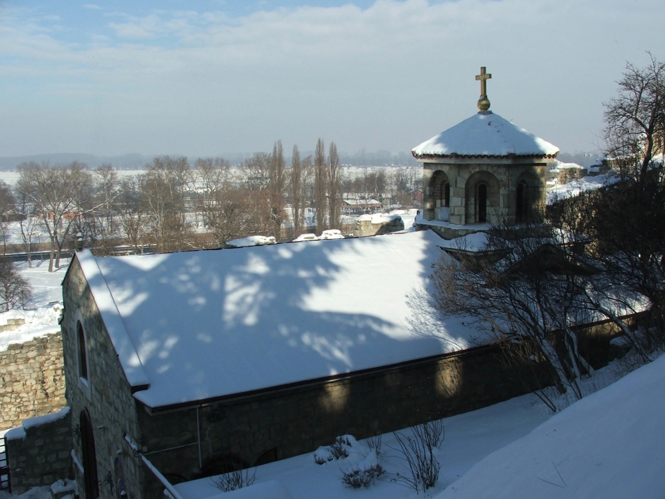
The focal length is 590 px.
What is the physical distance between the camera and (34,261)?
145ft

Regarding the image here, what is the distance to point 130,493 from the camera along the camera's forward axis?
27.5 ft

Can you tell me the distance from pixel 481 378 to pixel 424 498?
14.4 ft

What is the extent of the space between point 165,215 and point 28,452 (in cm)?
2908

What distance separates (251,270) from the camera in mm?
10602

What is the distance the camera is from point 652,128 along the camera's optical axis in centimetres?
1593

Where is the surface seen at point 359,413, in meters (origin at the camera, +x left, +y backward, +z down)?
(-0.43, -9.35, 2.61)

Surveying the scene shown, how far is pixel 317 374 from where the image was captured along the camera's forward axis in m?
8.73

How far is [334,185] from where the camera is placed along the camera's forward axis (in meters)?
46.2

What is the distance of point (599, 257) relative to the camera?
1074cm

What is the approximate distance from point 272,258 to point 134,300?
9.13 ft

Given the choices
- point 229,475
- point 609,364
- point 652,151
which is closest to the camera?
point 229,475

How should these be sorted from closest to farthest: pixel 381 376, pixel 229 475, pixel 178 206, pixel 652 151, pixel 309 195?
pixel 229 475, pixel 381 376, pixel 652 151, pixel 178 206, pixel 309 195

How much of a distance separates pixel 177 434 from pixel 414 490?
10.7ft

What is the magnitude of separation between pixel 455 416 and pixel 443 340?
1389 millimetres

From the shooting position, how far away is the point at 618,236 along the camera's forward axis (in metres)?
10.1

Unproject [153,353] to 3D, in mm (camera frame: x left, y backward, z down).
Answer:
(2524, -8289, 1471)

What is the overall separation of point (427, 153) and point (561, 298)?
486cm

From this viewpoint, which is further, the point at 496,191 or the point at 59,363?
the point at 59,363

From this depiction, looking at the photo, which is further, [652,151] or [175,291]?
[652,151]

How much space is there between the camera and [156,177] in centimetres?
4522

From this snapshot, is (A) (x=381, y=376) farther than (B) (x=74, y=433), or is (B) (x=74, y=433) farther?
(B) (x=74, y=433)

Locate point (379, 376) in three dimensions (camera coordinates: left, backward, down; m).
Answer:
(-0.75, -9.44, 2.05)
